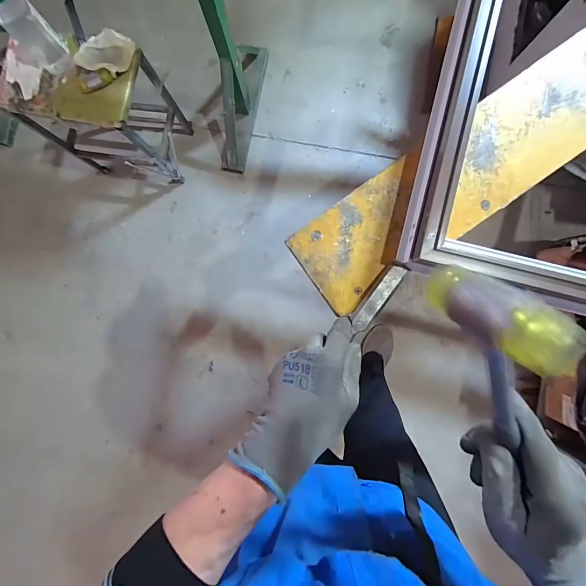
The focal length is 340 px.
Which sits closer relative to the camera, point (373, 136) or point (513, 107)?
point (513, 107)

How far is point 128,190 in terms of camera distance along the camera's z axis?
1320 mm

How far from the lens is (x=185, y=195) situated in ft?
4.37

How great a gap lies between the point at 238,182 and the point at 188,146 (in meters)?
0.24

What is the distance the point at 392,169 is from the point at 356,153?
0.99m

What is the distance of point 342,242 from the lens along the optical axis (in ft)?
1.35

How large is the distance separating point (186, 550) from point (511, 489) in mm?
267

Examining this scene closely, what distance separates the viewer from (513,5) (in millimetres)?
1058

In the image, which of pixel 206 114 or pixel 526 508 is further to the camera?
pixel 206 114

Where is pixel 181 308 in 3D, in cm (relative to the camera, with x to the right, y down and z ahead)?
(-44.0, 5.4, 132.5)

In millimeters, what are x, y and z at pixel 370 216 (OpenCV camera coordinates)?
(92, -94, 410)

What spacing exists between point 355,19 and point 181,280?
1281 mm

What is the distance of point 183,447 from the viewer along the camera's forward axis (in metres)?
1.35

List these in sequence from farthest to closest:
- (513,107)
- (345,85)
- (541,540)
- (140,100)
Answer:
(345,85), (140,100), (513,107), (541,540)

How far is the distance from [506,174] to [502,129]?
2.21 inches

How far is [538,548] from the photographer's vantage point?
0.28 metres

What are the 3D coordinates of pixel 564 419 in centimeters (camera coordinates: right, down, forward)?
(86.6, 40.0, 115.0)

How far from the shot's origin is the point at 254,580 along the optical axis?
30.5 cm

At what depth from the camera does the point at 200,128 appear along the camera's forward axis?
1306 millimetres

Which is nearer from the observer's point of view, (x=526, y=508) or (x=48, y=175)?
(x=526, y=508)

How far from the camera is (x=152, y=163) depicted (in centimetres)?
113.5

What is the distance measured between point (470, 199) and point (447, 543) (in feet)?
1.39

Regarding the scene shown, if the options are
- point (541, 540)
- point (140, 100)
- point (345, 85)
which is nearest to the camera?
point (541, 540)
